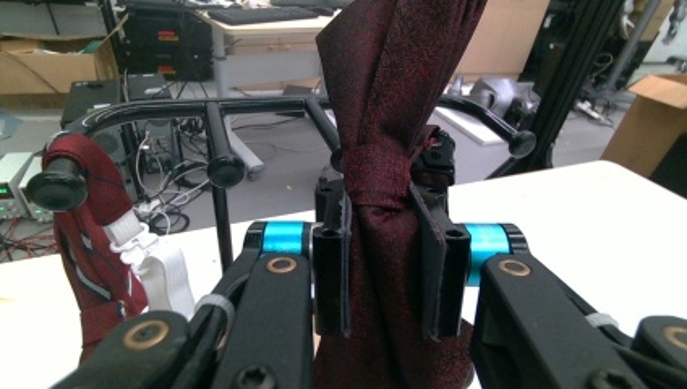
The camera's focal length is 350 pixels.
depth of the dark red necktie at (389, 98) Roughly 78 millimeters.
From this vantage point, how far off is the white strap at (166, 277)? 135 millimeters, roughly.
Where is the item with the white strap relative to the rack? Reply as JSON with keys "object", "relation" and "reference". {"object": "red fabric item with white strap", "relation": "hanging on", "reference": "left arm of the black rack"}
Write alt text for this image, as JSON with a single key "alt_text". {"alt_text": "A black robot gripper with light blue bands closes around a dark red patterned tie in front of a black rack on a white table, in a cluttered lab."}
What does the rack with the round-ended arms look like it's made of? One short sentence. It looks like black-painted metal tubing with round black end caps.
